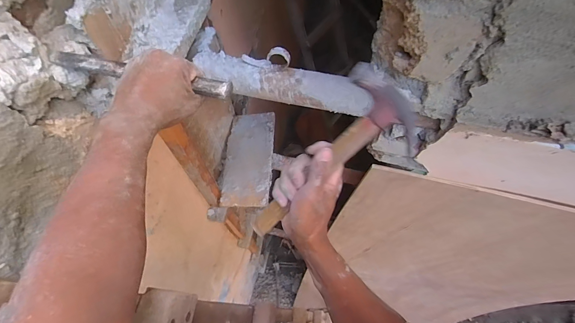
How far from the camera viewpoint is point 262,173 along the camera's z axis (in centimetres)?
105.3

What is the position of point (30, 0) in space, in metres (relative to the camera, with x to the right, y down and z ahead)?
(-0.355, -0.222, 0.399)

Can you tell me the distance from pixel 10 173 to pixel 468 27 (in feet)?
2.056

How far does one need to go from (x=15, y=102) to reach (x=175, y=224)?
0.509m

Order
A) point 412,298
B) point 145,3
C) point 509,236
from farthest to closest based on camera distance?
point 412,298 → point 509,236 → point 145,3

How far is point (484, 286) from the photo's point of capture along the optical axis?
61.05 inches

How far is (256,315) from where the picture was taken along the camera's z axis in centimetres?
64.7

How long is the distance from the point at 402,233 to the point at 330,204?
949 mm

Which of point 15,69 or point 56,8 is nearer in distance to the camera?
point 15,69

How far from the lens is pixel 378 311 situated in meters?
0.401

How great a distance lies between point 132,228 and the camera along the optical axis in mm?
251

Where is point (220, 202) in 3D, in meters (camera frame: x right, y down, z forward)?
(-0.237, 0.144, 1.020)

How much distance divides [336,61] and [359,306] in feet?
6.738

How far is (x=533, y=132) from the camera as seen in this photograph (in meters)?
0.489

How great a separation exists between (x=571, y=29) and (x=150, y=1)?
641 millimetres

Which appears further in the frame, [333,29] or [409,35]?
[333,29]

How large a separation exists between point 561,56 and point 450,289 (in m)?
1.701

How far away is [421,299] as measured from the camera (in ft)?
6.355

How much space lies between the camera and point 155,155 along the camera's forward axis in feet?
2.134

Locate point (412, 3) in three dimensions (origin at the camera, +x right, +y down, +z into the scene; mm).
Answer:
(167, -210, 385)

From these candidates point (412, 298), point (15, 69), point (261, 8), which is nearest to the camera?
point (15, 69)

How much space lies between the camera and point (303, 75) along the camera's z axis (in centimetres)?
59.1

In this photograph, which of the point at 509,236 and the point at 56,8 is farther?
the point at 509,236
